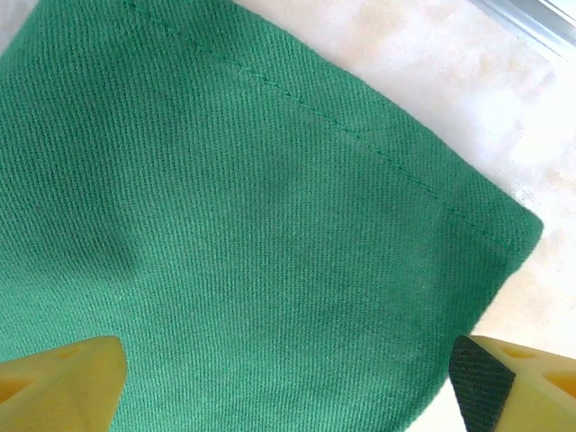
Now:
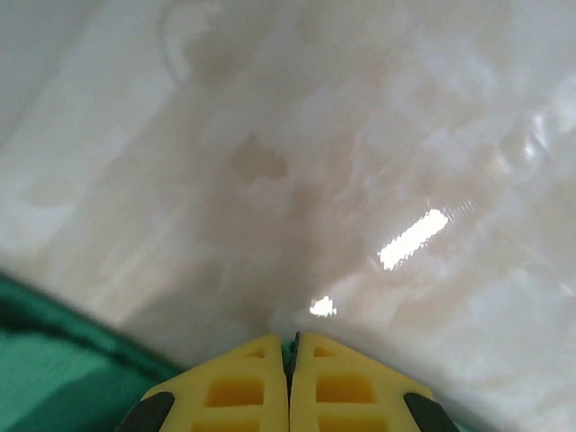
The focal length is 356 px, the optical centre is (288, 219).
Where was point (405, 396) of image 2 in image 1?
on the gripper
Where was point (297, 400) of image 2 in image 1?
on the gripper
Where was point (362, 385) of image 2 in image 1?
on the gripper
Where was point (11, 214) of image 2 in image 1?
out of view
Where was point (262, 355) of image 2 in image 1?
on the gripper
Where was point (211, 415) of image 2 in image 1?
on the gripper
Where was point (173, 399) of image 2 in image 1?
on the gripper
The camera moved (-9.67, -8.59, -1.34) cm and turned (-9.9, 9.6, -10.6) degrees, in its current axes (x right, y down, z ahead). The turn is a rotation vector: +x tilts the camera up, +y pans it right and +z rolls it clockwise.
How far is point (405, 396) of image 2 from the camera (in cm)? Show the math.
In image 1: it moves with the camera, so can't triangulate
Depth by eye ≈ 6.2 cm
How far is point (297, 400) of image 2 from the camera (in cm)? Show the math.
In image 1: it moves with the camera, so can't triangulate
Depth by eye ≈ 6.1 cm
